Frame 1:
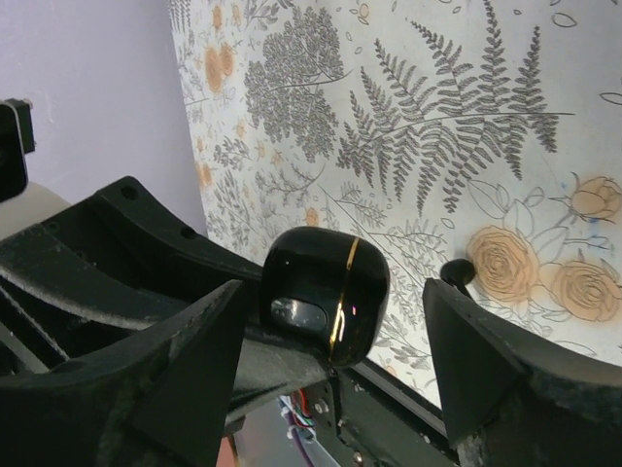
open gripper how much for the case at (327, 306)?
0.04 metres
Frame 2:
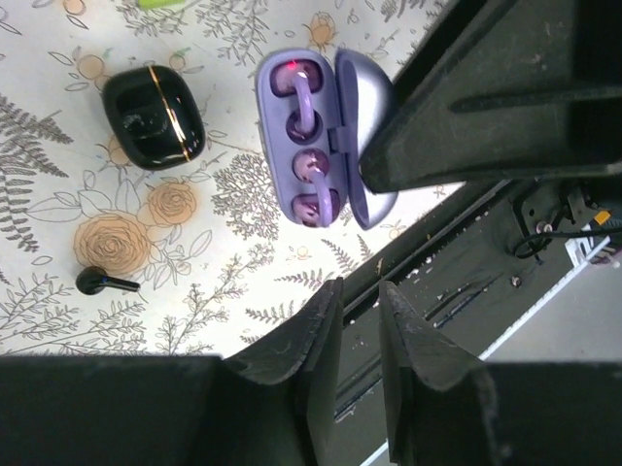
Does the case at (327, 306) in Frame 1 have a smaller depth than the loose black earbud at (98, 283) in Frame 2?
yes
